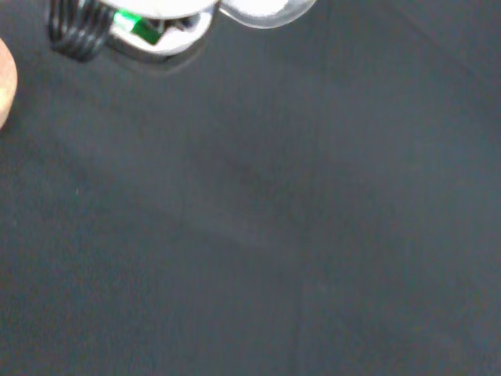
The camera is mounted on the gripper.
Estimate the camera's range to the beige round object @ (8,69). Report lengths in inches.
roughly 11.2 in
